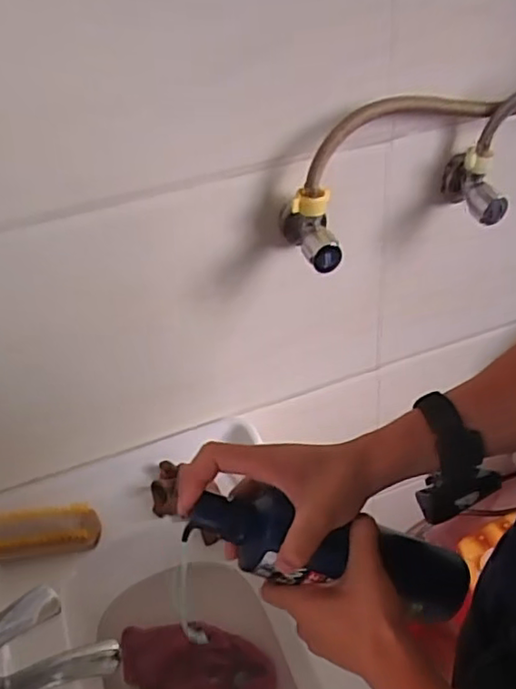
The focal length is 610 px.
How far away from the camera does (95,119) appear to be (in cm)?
60.9

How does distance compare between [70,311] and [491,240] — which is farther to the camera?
[491,240]

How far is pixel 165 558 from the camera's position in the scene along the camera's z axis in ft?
2.461

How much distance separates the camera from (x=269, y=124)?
0.652 m

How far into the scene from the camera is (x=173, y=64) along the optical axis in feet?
2.030

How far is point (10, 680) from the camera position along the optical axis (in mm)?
487

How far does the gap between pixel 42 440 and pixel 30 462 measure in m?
0.036

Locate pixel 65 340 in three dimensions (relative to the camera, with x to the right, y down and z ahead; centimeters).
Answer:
(-20.1, 0.8, 70.5)

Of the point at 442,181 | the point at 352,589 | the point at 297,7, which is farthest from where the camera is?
the point at 442,181

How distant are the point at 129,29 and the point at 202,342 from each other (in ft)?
0.973

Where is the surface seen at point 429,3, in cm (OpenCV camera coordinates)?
(16.0, -28.9, 62.9)

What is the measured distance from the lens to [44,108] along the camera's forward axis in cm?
59.1

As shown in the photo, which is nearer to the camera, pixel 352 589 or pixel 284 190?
pixel 352 589

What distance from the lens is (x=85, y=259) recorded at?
2.155 feet

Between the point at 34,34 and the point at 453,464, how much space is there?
46.7 centimetres

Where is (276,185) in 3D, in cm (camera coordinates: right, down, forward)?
(2.4, -14.4, 66.9)

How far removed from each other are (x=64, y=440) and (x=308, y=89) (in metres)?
0.466

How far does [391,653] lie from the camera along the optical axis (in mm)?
375

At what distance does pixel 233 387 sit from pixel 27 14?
405mm

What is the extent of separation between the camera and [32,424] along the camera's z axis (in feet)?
2.439

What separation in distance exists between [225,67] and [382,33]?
0.154 metres

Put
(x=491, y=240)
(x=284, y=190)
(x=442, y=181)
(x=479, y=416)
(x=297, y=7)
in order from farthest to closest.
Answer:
(x=491, y=240)
(x=442, y=181)
(x=284, y=190)
(x=297, y=7)
(x=479, y=416)

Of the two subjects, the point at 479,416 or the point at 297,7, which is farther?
the point at 297,7
